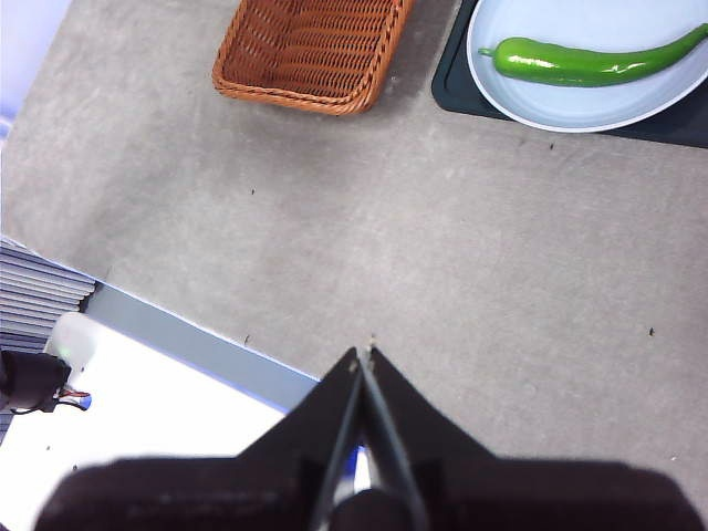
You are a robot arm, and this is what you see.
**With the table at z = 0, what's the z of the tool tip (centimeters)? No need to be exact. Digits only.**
29

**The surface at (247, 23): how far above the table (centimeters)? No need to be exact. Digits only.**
5

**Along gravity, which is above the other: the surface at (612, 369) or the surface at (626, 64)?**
surface at (626, 64)

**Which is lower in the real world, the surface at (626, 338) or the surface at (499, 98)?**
surface at (626, 338)

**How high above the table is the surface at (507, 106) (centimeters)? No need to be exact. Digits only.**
2

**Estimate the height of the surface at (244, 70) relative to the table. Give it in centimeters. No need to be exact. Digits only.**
4

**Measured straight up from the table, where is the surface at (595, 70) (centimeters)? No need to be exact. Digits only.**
3

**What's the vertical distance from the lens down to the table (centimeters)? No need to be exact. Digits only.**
41

